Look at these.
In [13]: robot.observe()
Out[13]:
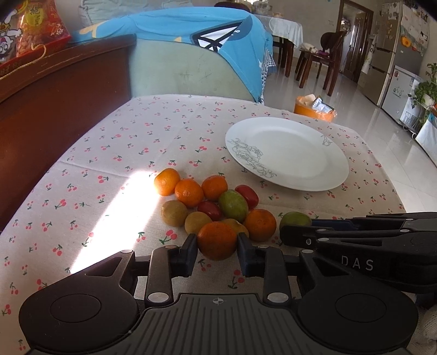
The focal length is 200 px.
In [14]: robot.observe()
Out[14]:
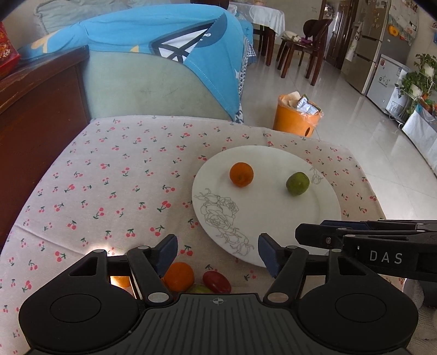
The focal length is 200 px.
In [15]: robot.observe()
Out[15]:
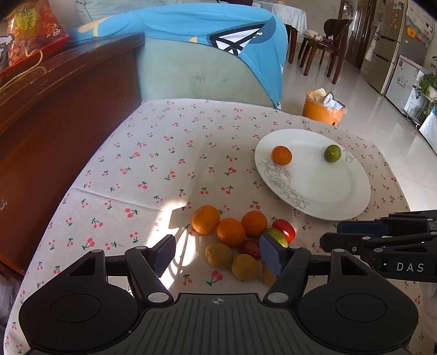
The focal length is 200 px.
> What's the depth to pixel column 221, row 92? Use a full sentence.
In camera coordinates, pixel column 221, row 92 has a depth of 0.410 m.
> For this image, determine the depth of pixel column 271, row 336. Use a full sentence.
The camera sees pixel column 271, row 336 at a depth of 0.043 m.
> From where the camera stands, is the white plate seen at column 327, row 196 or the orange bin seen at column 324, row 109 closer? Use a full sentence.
In this photo, of the white plate seen at column 327, row 196 and the orange bin seen at column 324, row 109, the one closer to the camera is the white plate.
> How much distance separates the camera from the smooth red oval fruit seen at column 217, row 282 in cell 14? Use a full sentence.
Along the camera's viewing axis, the smooth red oval fruit seen at column 217, row 282 in cell 14 is 0.178 m out.
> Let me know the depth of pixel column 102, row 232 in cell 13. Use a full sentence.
From the lens, pixel column 102, row 232 in cell 13 is about 0.187 m away.
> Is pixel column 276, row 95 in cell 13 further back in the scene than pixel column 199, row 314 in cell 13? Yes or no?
Yes.
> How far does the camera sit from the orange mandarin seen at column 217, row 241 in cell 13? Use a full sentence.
The orange mandarin seen at column 217, row 241 in cell 13 appears at a camera distance of 0.139 m.
